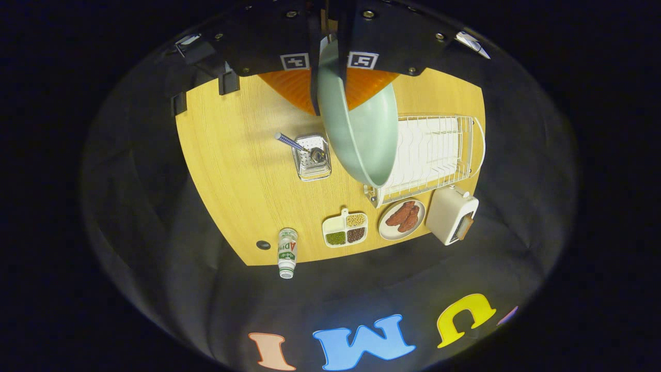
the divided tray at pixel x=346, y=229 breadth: 15.4 centimeters.
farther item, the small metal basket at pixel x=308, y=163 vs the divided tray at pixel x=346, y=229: The divided tray.
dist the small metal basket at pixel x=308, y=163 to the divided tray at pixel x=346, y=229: 28.8 centimeters.
